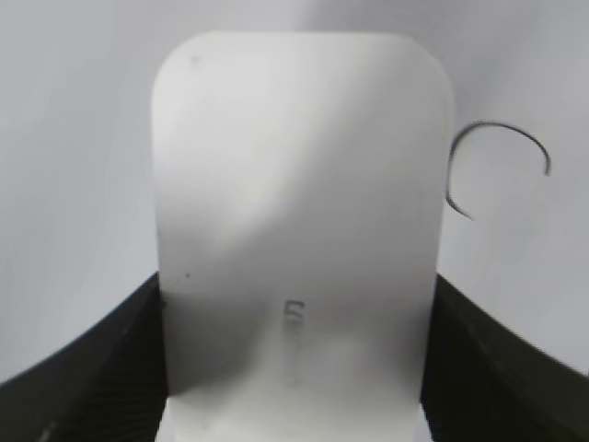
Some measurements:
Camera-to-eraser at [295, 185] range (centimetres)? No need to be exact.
9 cm
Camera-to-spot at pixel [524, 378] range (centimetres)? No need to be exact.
7 cm
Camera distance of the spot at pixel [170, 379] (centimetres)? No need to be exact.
11 cm
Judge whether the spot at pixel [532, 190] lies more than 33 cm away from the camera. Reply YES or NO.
NO
